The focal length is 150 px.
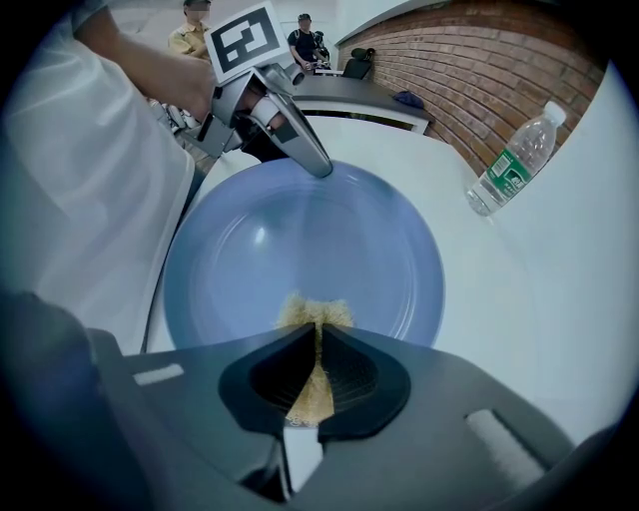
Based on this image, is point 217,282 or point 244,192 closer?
point 217,282

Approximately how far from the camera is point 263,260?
14.3cm

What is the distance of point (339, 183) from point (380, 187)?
4.7 centimetres

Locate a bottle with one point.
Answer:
(511, 161)

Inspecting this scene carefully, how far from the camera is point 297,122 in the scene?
0.378 feet

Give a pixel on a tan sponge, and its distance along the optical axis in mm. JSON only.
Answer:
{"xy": [314, 314], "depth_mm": 122}

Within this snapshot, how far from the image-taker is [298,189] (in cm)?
17.6

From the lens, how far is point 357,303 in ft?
0.408

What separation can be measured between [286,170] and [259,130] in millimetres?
60

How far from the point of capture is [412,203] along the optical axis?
0.619 feet

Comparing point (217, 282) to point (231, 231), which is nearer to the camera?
point (217, 282)

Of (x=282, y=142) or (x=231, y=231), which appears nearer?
(x=282, y=142)

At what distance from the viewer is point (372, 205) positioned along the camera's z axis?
15.4 centimetres

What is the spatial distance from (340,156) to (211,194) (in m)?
0.202

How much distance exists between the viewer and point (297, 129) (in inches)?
4.70

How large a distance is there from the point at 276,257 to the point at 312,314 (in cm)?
6.4

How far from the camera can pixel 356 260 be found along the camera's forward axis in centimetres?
13.9

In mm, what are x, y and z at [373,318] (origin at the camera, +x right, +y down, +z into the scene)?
(48, 61, 121)

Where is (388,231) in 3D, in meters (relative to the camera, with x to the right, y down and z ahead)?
(0.072, -0.019, 0.146)
